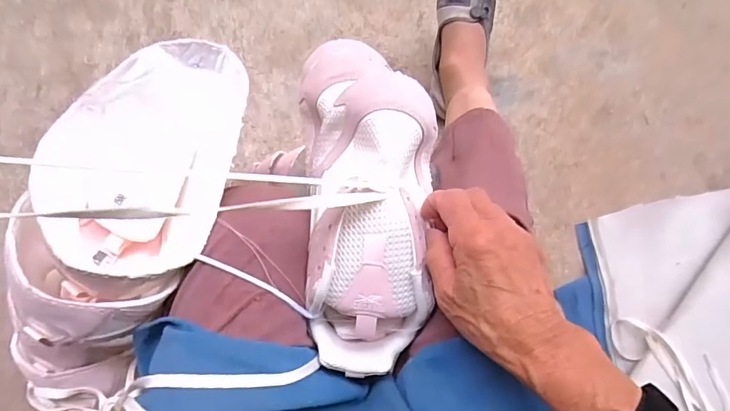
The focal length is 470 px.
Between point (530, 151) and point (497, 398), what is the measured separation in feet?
1.793

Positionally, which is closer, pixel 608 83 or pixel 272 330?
pixel 272 330

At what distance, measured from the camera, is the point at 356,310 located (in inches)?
13.79

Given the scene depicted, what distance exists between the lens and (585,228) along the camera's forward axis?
75.1 cm

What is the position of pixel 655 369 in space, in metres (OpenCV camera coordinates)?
(0.407, 0.230, 0.665)

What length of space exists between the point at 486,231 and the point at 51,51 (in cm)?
84.8

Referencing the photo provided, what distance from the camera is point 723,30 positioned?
850mm

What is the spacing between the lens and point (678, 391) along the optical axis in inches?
25.72

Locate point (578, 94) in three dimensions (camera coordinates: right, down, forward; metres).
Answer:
(0.365, -0.190, 0.812)

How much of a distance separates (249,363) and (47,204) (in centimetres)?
19.9

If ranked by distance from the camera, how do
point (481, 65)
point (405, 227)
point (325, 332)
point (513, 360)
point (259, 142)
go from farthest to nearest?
point (259, 142), point (481, 65), point (325, 332), point (405, 227), point (513, 360)

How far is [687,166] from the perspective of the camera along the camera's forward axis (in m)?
0.795

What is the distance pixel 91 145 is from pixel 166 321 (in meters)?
0.166

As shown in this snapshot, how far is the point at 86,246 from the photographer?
41.1 cm

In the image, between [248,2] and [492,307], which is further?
[248,2]

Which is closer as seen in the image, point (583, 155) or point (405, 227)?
point (405, 227)

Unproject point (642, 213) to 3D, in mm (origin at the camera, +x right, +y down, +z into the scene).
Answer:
(434, 12, 744)

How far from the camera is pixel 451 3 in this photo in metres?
0.697

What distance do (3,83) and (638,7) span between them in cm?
111.4

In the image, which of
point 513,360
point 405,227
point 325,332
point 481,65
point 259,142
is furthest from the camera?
point 259,142

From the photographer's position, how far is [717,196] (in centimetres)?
75.2

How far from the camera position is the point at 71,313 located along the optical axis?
34.0 centimetres

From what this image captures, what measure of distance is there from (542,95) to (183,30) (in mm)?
631
